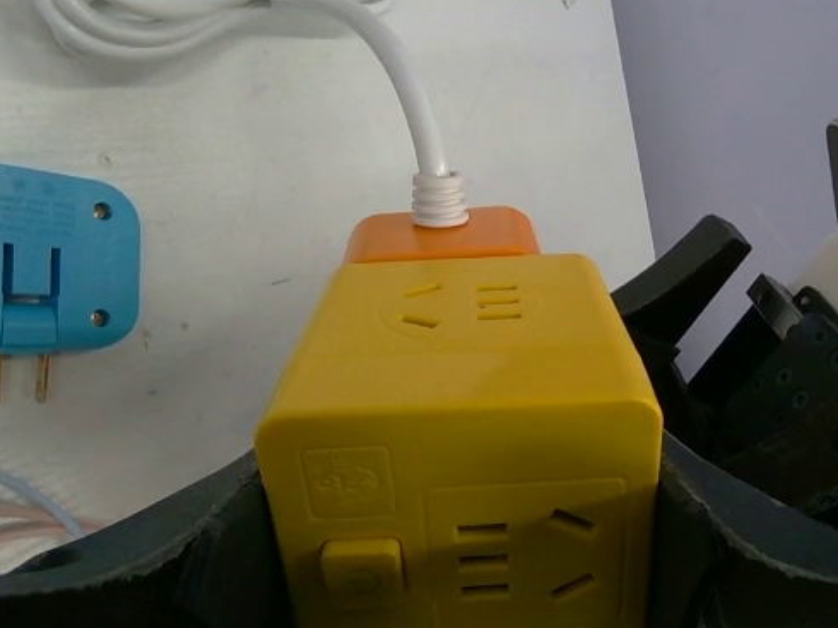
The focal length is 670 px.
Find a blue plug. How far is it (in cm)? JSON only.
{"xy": [47, 240], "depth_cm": 20.6}
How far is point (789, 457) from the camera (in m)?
0.155
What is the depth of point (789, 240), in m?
0.612
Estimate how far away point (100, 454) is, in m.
0.229
